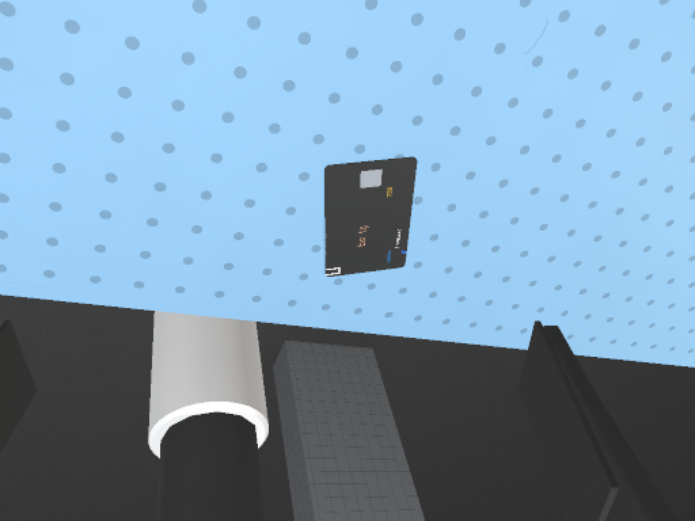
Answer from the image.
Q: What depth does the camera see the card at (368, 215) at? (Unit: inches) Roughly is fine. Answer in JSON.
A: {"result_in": 14}
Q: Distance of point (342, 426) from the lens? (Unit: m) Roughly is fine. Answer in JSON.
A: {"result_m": 1.52}
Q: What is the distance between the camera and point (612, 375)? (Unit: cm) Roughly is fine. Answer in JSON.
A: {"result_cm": 221}
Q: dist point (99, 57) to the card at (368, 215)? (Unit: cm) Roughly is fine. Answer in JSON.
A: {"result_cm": 17}
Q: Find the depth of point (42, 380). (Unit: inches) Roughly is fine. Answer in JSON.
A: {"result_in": 63}
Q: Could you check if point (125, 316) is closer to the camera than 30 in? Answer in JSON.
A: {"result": false}
